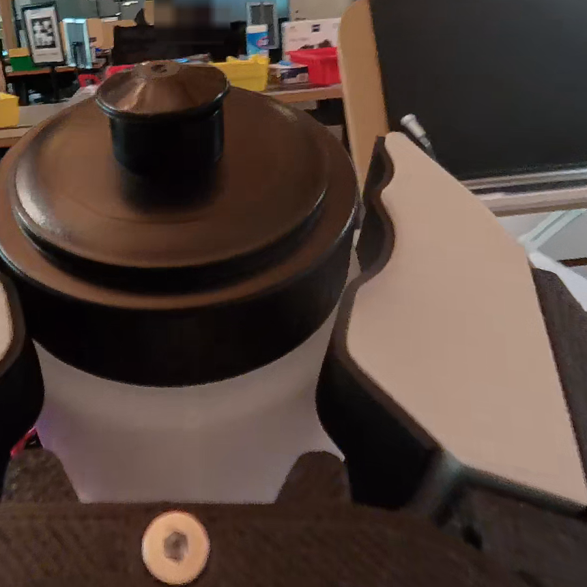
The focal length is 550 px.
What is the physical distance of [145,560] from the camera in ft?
0.179

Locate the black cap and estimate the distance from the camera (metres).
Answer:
[168,234], 0.087 metres

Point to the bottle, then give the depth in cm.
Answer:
(172, 419), 11.0 cm

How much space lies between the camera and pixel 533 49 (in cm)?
56.6

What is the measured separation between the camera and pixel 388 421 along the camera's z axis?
7.4 cm

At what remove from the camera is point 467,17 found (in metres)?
0.553

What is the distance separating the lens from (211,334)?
9.0 cm

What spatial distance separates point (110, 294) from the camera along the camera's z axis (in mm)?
85

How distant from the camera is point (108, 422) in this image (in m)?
0.108
